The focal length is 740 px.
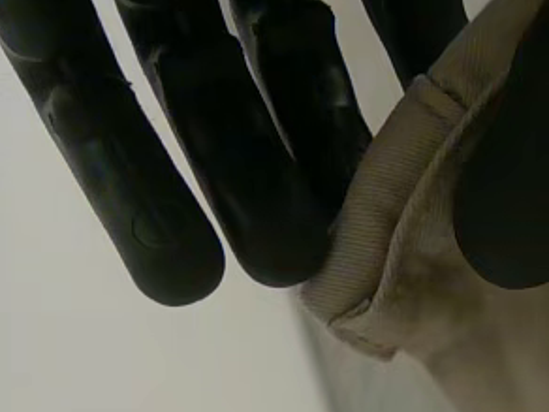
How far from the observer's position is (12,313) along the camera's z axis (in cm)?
59.2

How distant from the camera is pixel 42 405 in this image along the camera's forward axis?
57.4 cm

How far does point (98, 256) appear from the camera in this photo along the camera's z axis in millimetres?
617

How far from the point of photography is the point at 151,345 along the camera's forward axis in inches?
23.60

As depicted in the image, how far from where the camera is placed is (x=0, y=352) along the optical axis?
1.911ft

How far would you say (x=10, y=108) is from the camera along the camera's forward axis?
2.098 ft

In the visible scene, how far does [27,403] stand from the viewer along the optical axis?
0.57 m

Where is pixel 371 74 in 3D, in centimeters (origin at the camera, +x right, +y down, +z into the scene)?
(8.9, -11.9, 68.3)

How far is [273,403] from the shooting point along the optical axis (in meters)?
0.60

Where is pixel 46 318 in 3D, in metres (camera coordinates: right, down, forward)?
(-0.176, 0.089, 0.594)

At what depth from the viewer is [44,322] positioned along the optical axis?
1.947 ft

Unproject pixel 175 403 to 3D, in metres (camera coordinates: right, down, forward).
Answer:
(-0.078, 0.157, 0.587)
